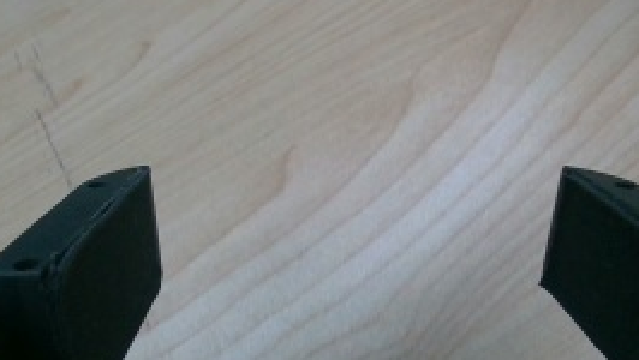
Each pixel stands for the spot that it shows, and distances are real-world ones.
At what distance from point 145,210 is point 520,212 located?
4.09 inches

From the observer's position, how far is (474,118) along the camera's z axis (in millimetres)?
171

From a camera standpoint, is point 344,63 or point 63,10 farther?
point 63,10

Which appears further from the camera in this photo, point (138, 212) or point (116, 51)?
point (116, 51)

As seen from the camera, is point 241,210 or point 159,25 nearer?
point 241,210

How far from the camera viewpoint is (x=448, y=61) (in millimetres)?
189

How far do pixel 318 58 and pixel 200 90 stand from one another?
47mm

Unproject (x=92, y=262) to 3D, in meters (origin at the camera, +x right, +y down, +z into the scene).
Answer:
(-0.034, 0.012, 0.077)

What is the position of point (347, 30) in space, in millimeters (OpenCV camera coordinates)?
(11, -59, 210)

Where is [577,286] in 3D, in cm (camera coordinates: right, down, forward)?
(4.7, 1.9, 9.3)

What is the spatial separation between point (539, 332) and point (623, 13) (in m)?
0.124

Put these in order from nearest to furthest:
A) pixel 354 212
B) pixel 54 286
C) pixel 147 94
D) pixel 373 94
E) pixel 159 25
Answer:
1. pixel 54 286
2. pixel 354 212
3. pixel 373 94
4. pixel 147 94
5. pixel 159 25

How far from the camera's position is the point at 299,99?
192 mm

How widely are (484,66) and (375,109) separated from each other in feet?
0.134

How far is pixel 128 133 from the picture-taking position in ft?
0.654

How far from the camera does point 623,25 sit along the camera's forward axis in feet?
0.600

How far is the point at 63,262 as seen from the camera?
7.0 cm

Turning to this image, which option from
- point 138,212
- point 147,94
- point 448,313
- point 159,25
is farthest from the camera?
point 159,25

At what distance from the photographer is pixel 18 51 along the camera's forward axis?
0.247 meters

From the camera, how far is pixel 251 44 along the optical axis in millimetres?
216

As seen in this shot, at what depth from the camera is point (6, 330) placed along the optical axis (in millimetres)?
68

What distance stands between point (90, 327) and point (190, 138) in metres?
0.123

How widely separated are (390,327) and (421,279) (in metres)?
0.016
